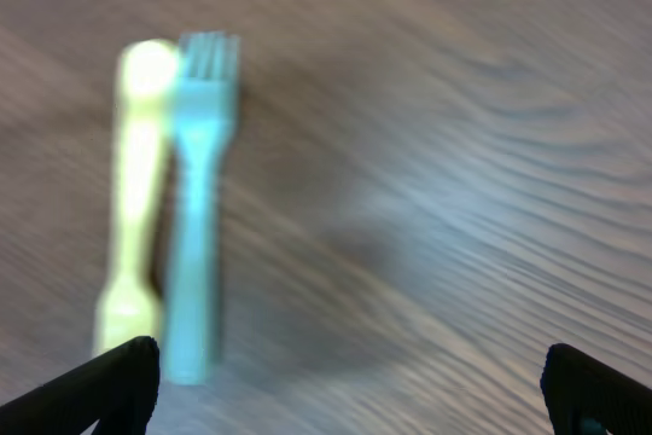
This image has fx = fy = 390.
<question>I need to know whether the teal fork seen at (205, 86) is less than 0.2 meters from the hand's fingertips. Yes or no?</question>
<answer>yes</answer>
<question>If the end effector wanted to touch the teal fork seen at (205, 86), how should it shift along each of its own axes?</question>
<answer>left: 0.063 meters, up: 0.050 meters and forward: 0.104 meters</answer>
